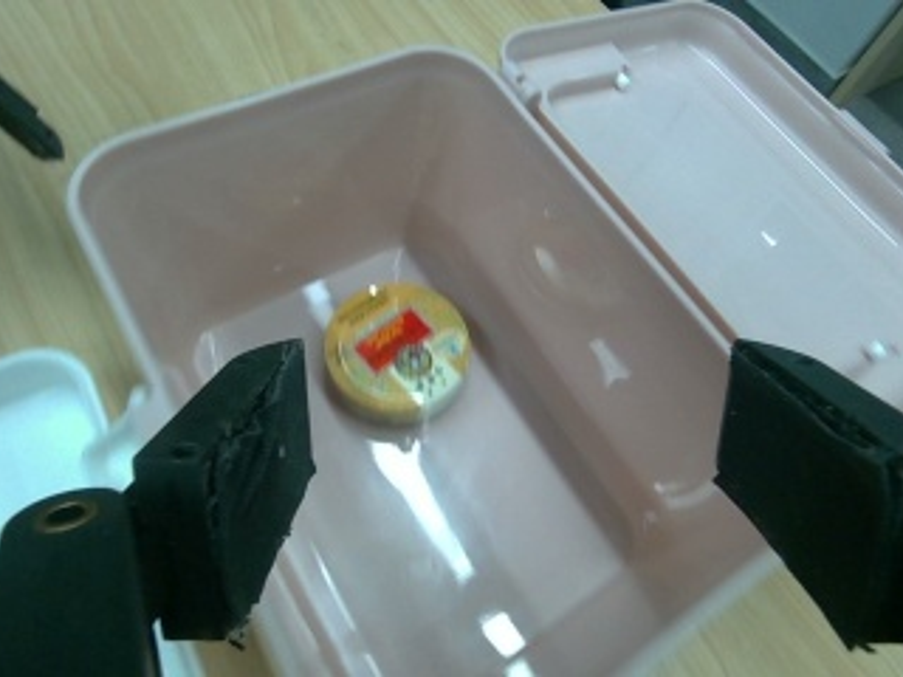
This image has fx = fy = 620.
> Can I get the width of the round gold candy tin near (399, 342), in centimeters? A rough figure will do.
Roughly 7 centimeters
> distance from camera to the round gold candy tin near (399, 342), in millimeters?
Roughly 301 millimeters
